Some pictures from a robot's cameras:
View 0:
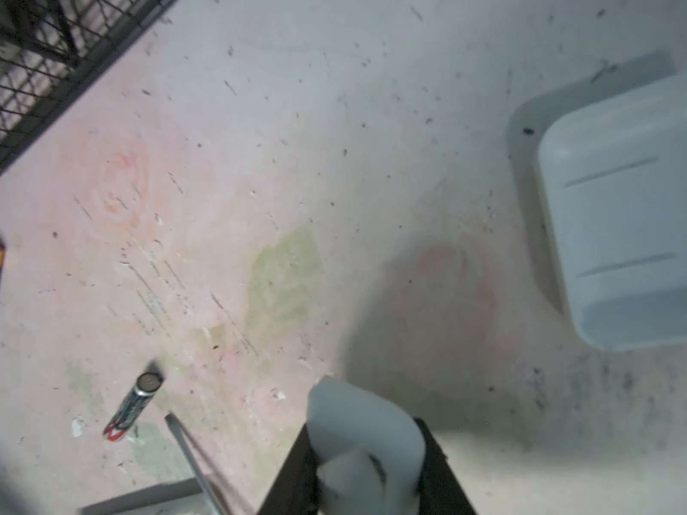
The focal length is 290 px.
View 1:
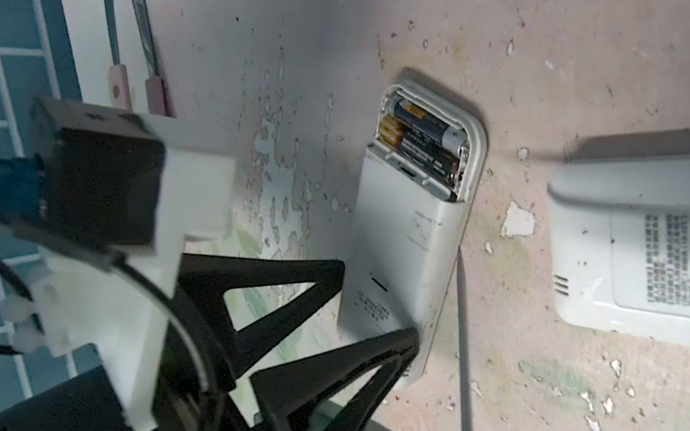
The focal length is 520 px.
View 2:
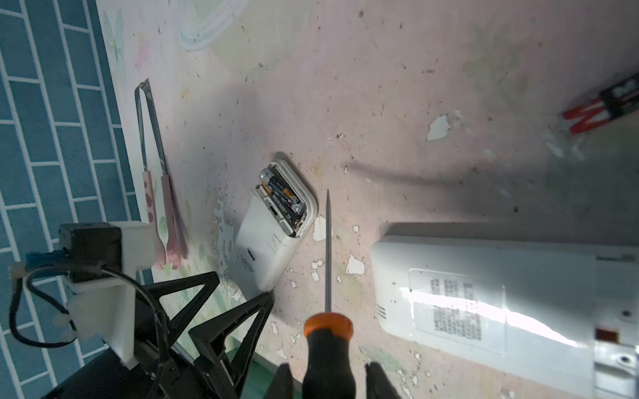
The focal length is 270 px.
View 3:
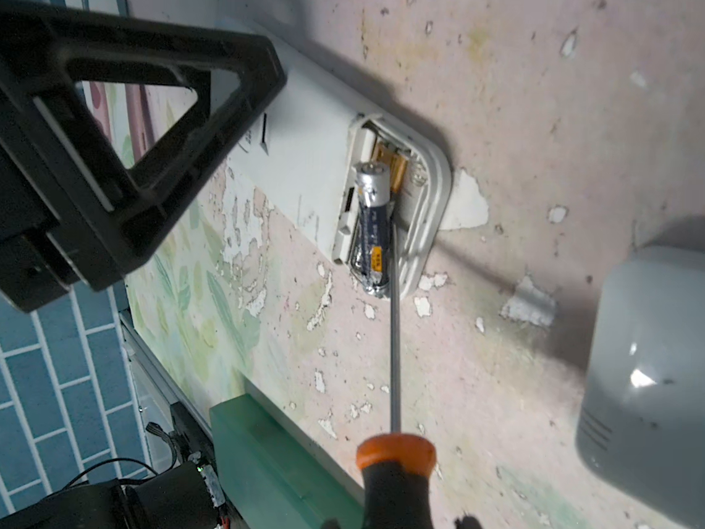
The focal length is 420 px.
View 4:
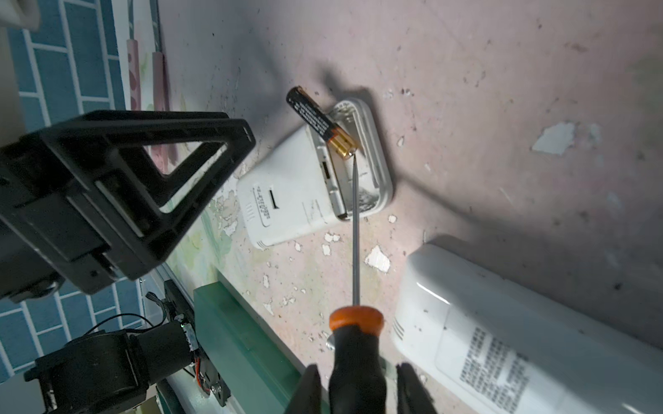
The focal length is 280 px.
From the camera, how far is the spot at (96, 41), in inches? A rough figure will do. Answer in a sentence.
The picture puts the spot at (96, 41) at a depth of 19 in.
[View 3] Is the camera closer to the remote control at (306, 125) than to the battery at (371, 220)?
No
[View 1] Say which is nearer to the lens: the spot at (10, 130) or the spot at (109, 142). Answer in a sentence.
Depth-wise, of the spot at (10, 130) and the spot at (109, 142), the nearer is the spot at (109, 142).
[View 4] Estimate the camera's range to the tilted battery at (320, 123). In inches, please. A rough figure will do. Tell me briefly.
The tilted battery at (320, 123) sits 6 in from the camera.
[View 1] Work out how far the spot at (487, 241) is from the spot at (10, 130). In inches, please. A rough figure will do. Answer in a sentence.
Measured in 3D, the distance from the spot at (487, 241) to the spot at (10, 130) is 22 in.
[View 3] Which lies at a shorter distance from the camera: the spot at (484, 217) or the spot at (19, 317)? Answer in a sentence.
Looking at the spot at (484, 217) and the spot at (19, 317), what sits nearer the lens is the spot at (484, 217).
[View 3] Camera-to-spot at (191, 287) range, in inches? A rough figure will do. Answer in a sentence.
Looking through the camera, the spot at (191, 287) is about 14 in away.
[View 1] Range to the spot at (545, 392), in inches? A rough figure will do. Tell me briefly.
The depth of the spot at (545, 392) is 8 in.
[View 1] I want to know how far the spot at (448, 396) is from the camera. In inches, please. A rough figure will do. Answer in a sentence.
The distance between the lens and the spot at (448, 396) is 10 in.
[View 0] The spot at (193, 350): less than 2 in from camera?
No
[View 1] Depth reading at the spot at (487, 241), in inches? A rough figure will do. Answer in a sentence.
The z-distance from the camera to the spot at (487, 241) is 8 in.
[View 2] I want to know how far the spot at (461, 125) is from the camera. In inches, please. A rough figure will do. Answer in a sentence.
The z-distance from the camera to the spot at (461, 125) is 5 in.
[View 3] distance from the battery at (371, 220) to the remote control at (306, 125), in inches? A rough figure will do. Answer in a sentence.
The estimated distance from the remote control at (306, 125) to the battery at (371, 220) is 2 in.
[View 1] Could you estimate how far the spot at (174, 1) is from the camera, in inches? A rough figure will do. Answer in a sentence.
In camera coordinates, the spot at (174, 1) has a depth of 16 in.
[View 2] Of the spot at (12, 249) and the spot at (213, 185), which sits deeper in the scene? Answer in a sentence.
As for the spot at (12, 249) and the spot at (213, 185), the farther away is the spot at (12, 249).
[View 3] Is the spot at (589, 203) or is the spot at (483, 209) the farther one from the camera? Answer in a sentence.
Of the spot at (589, 203) and the spot at (483, 209), the more distant from the viewpoint is the spot at (483, 209).
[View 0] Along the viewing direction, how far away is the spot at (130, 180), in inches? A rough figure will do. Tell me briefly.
The spot at (130, 180) sits 5 in from the camera.
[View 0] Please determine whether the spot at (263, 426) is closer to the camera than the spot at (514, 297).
No
